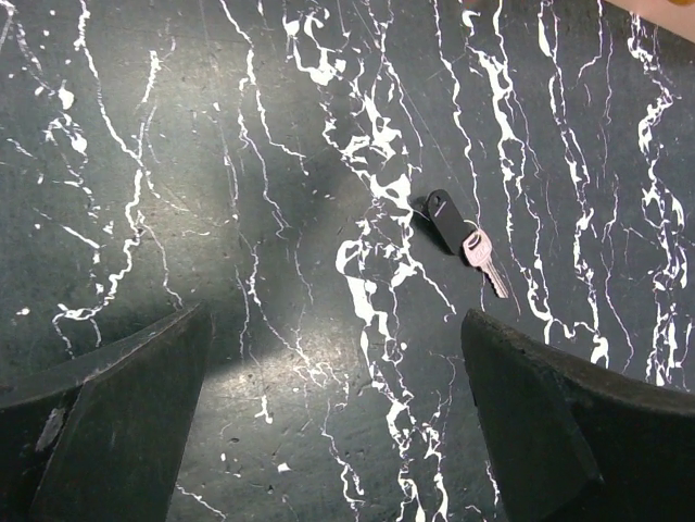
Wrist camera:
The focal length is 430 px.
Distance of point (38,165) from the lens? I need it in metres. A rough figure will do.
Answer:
0.20 metres.
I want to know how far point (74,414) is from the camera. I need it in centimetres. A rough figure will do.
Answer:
7 centimetres.
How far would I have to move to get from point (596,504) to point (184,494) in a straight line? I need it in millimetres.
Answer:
205 millimetres.
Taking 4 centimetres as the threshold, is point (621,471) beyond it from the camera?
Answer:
Yes.
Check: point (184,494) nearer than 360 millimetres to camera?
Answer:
Yes.
